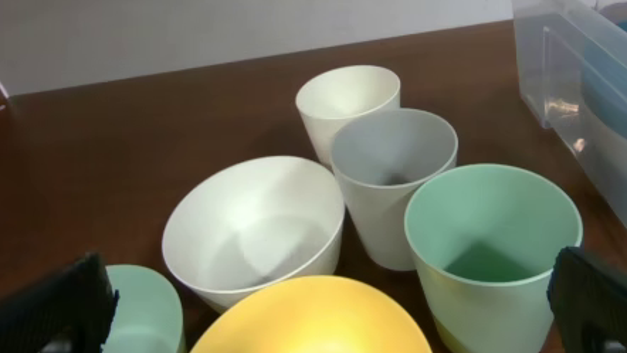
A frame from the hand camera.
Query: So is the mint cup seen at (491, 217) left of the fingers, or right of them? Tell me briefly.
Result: Hmm, right.
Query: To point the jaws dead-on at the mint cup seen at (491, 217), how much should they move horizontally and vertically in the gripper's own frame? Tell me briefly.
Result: You'd move 86 mm right and 92 mm down.
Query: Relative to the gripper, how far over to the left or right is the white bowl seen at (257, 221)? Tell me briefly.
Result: From here, 61 mm left.
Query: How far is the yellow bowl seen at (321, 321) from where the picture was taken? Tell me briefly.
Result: Maybe 245 mm.
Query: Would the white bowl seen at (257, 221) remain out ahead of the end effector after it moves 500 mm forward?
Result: No.
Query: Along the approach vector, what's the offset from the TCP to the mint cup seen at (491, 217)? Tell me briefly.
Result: 132 mm or so.
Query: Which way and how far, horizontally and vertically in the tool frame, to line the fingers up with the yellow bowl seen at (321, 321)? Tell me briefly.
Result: You'd move 8 mm left and 136 mm down.
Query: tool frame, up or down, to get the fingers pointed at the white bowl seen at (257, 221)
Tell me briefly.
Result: It's down.
